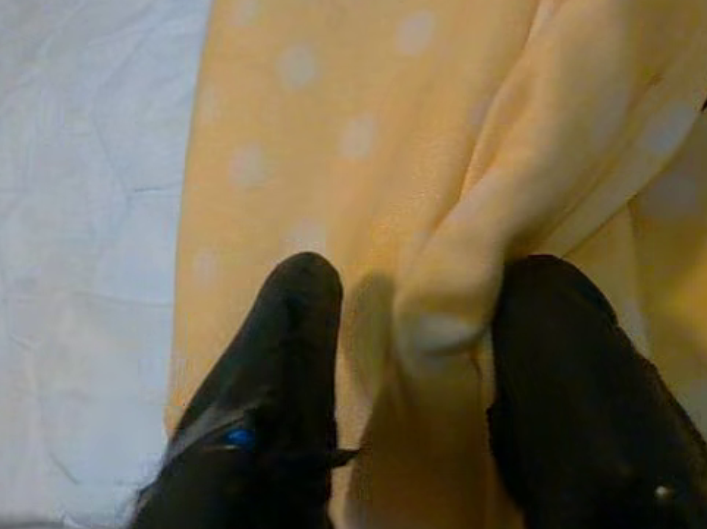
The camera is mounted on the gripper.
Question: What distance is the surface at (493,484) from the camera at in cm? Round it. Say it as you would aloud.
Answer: Nine centimetres

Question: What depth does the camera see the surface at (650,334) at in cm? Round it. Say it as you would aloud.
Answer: Ten centimetres

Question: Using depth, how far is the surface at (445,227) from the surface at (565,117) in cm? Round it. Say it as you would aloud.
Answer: Two centimetres

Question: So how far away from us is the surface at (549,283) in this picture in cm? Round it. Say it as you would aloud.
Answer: Eight centimetres

